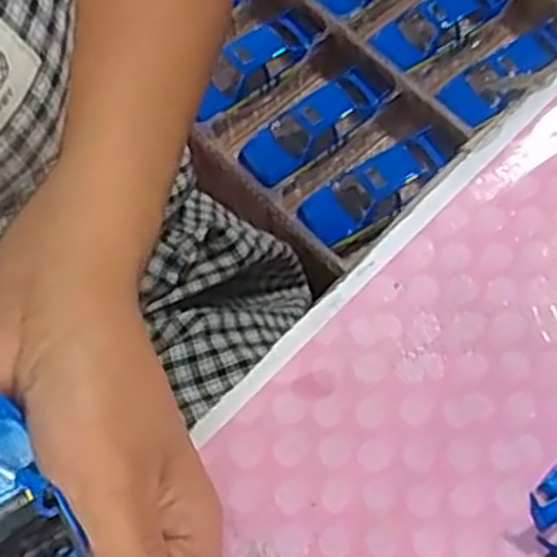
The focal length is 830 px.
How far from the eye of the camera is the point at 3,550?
267mm

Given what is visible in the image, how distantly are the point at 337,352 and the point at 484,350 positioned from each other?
57 millimetres

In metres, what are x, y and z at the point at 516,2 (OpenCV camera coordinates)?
(0.214, -0.248, 0.720)

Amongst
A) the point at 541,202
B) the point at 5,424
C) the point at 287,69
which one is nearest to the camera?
the point at 5,424

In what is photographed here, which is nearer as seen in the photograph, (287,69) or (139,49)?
(139,49)

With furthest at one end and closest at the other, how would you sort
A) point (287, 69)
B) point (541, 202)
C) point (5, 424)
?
point (287, 69) → point (541, 202) → point (5, 424)

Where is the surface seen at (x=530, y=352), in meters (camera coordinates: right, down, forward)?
(0.097, 0.029, 0.313)

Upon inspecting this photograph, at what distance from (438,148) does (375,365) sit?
365 millimetres

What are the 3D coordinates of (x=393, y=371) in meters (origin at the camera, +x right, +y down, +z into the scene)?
(0.045, 0.036, 0.318)

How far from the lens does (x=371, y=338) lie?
0.325 m

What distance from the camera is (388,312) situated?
328mm

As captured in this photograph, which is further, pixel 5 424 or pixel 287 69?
pixel 287 69

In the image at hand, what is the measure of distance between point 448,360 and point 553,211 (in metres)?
0.080

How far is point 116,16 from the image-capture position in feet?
1.111

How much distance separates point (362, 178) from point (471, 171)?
0.296m

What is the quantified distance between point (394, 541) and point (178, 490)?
79 millimetres

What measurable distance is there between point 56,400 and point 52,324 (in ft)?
0.082

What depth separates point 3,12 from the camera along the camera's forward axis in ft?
0.831

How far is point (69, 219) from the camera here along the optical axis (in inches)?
11.54

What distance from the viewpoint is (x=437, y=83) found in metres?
0.685

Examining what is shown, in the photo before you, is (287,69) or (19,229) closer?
(19,229)

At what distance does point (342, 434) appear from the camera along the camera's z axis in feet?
1.012

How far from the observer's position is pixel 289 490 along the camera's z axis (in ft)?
0.995
